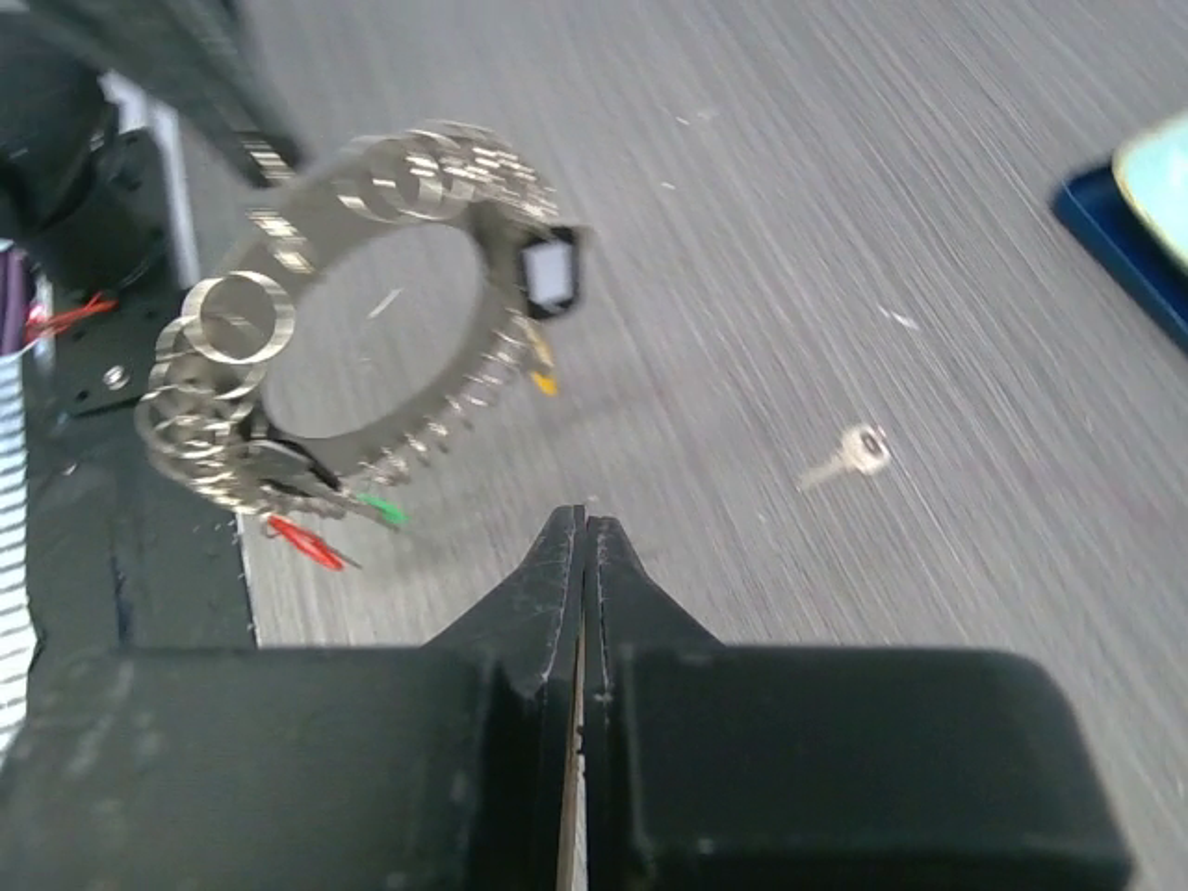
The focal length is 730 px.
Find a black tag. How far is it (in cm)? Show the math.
Pixel: (550, 260)
Edge pixels: (520, 273), (580, 273)
Apparent size = 580 − 520 = 60 px
Actual size ≈ 1.8 cm
Depth = focal length × actual size / apparent size = 730 × 1.8 / 60 = 21.9 cm
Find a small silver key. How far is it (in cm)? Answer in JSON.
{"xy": [864, 453], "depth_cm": 37.4}
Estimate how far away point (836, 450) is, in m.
0.376
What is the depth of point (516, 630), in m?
0.086
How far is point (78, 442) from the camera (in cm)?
37.9
